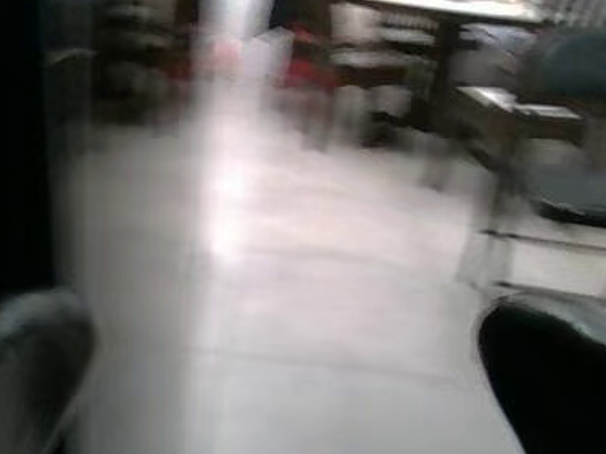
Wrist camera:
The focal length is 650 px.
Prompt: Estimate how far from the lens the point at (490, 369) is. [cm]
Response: 10.7 cm

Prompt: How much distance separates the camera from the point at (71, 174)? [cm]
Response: 16.5 cm

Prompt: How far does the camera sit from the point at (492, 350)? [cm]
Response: 10.5 cm

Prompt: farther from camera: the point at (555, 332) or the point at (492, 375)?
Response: the point at (492, 375)

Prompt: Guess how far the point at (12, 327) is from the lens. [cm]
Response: 7.6 cm

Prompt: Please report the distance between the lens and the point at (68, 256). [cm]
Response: 16.6 cm

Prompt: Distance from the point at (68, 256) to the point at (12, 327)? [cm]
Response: 9.5 cm

